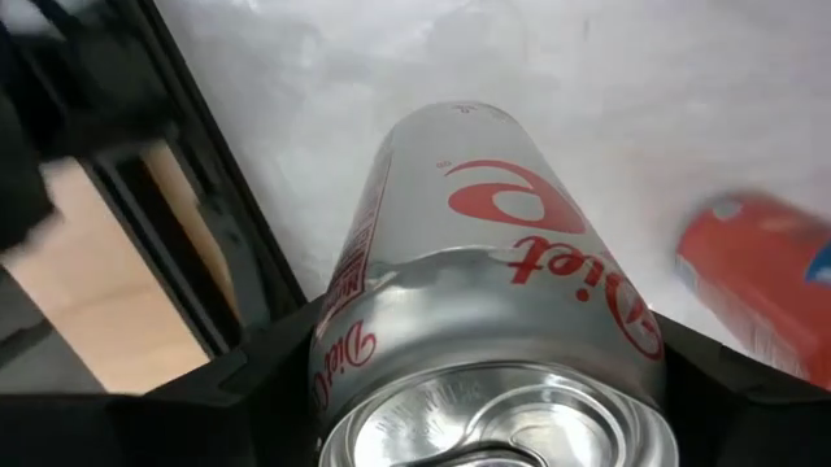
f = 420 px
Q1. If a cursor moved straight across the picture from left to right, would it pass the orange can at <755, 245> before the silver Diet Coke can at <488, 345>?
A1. no

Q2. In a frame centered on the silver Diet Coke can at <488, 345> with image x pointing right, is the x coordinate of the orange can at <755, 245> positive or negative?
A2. positive

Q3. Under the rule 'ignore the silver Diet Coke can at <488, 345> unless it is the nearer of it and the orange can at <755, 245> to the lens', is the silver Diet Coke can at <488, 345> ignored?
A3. no

